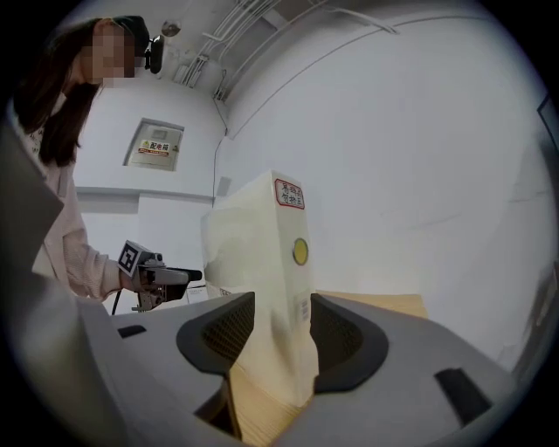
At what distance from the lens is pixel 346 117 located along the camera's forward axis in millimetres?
469

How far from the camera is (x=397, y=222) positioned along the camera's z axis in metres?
0.383

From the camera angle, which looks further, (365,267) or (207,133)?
(207,133)

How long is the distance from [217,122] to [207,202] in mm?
954

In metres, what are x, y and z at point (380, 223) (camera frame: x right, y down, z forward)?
(0.371, -0.001, 0.425)

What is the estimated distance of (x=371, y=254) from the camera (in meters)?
0.445

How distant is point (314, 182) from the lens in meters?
0.598

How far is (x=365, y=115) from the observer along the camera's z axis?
41.1 centimetres

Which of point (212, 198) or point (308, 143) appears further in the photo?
point (212, 198)

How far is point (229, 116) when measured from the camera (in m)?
1.178

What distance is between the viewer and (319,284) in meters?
0.587

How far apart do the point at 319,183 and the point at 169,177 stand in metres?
1.108

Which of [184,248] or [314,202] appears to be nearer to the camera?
[314,202]

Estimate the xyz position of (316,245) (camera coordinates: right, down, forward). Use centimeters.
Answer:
(16.5, 10.0, 59.4)

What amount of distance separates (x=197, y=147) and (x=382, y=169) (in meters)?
1.413

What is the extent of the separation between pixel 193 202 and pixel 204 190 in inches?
5.71

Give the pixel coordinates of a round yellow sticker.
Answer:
(300, 251)

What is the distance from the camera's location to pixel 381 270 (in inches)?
16.52
